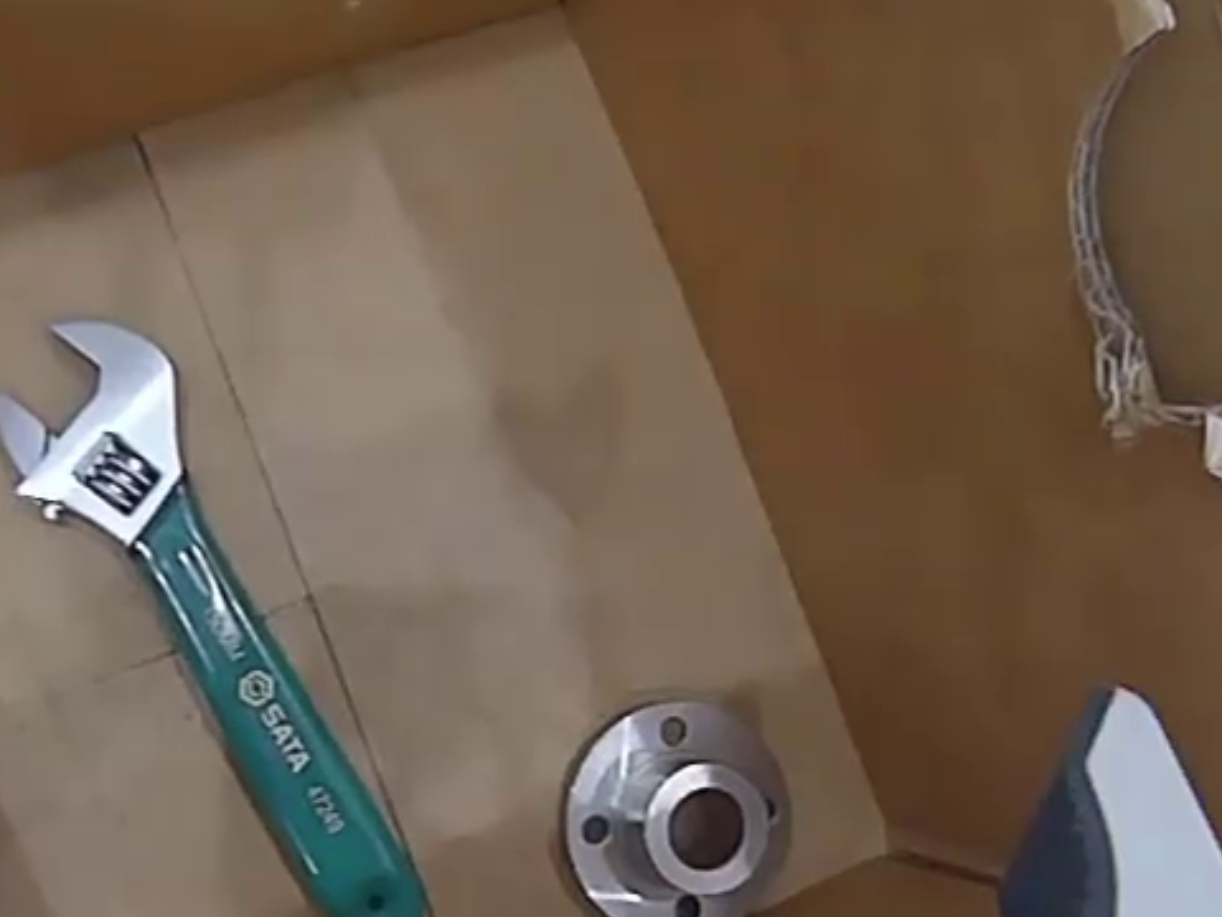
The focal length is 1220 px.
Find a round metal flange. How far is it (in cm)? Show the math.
Pixel: (679, 793)
Opposite edges: (562, 820), (788, 820)
Size in pixels = 788 - 562 = 226 px
True size ≈ 5.1 cm
Distance from the camera = focal length * true size / size in pixels = 1220 * 5.1 / 226 = 27.5 cm
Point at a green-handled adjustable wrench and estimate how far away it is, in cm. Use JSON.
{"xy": [115, 466], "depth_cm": 26.2}
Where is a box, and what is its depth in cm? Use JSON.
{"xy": [893, 46], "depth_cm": 19.6}
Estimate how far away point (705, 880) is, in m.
0.270
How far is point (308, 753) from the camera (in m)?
0.267
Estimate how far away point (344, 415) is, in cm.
27.7
